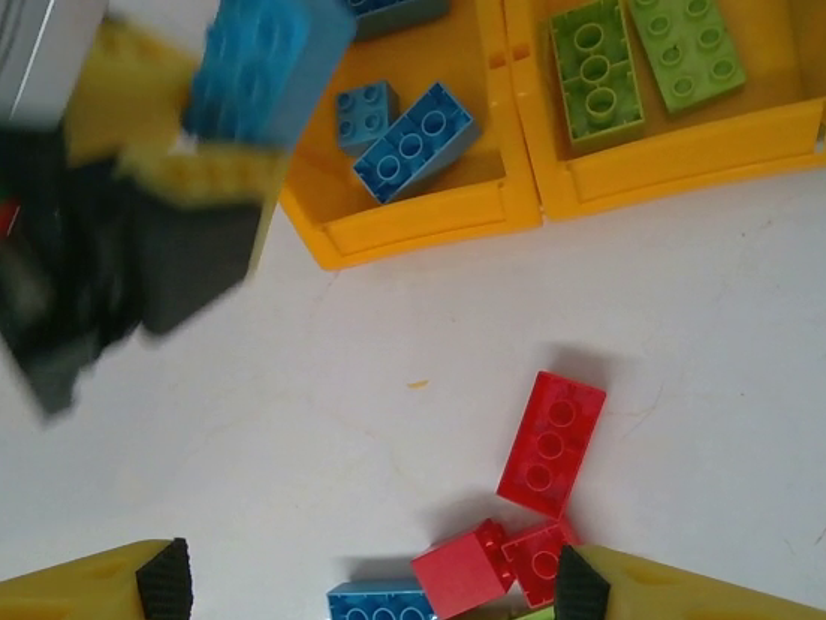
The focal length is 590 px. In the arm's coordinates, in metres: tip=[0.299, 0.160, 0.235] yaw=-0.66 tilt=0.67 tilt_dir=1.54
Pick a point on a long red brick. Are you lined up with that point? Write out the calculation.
Long red brick: at (551, 442)
Going straight down, the gripper lands at: (551, 455)
Error right in the image ≈ 0.000 m
Error up in the image ≈ 0.006 m
Image right, in the arm's axes = (cos(yaw), sin(yaw)) = (cos(-0.66), sin(-0.66)) = (0.790, -0.613)
Image up, in the arm's axes = (-sin(yaw), cos(yaw)) = (0.613, 0.790)
Move = error right × image right + error up × image up = 0.000 × (0.790, -0.613) + 0.006 × (0.613, 0.790) = (0.004, 0.005) m
Goal = tip + move = (0.299, 0.160) + (0.004, 0.005) = (0.303, 0.165) m
Length of the move = √(0.004² + 0.005²) = 0.006 m
Lined up (within 0.02 m)? 0.006 < 0.02, so yes
